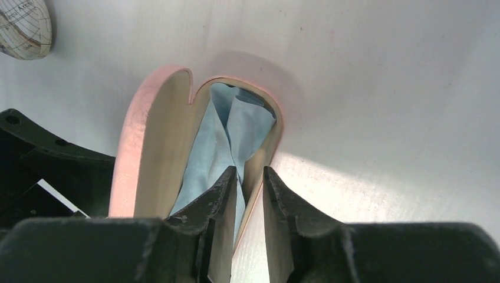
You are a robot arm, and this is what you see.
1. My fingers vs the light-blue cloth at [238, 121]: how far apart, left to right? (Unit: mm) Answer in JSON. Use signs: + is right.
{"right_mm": -7}
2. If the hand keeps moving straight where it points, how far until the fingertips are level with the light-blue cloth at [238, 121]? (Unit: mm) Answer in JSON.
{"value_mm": 33}
